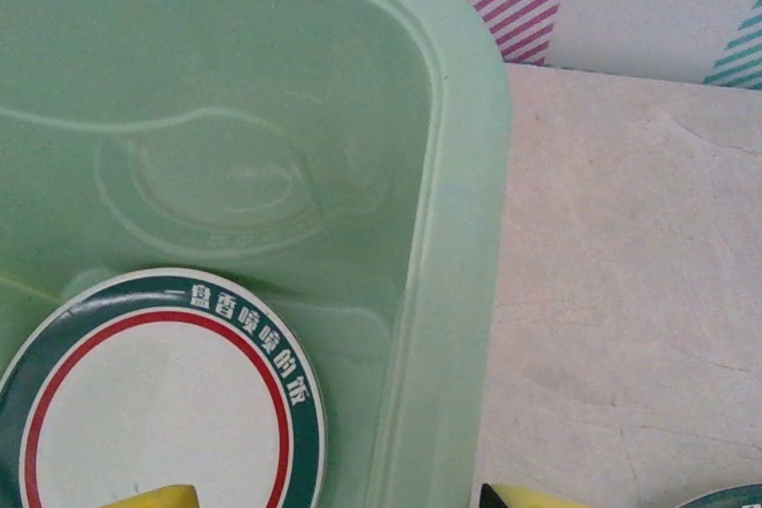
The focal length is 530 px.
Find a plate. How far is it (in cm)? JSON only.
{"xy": [166, 378], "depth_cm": 27.0}
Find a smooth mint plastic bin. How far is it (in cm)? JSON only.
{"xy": [300, 145], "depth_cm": 16.6}
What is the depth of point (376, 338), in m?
0.27
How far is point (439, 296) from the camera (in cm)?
8.7
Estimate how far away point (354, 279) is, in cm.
25.1
